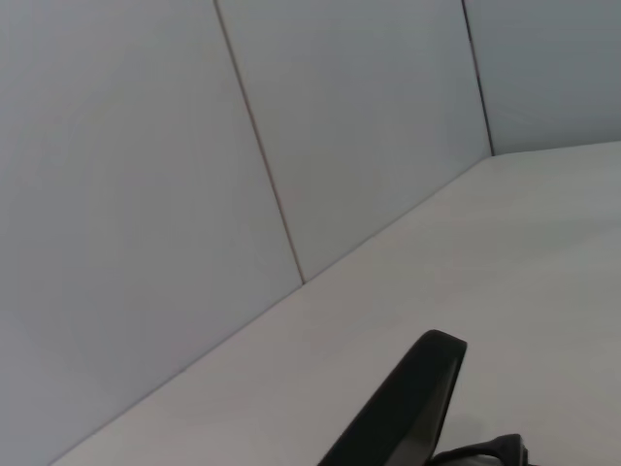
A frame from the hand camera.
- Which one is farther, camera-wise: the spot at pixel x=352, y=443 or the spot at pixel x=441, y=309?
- In terms of distance to the camera, between the spot at pixel x=352, y=443 and the spot at pixel x=441, y=309 the larger belongs to the spot at pixel x=441, y=309.
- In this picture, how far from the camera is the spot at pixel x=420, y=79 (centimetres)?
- From the viewpoint of this photo, the spot at pixel x=420, y=79 is 65.8 centimeters away.
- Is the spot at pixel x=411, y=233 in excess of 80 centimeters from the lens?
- No
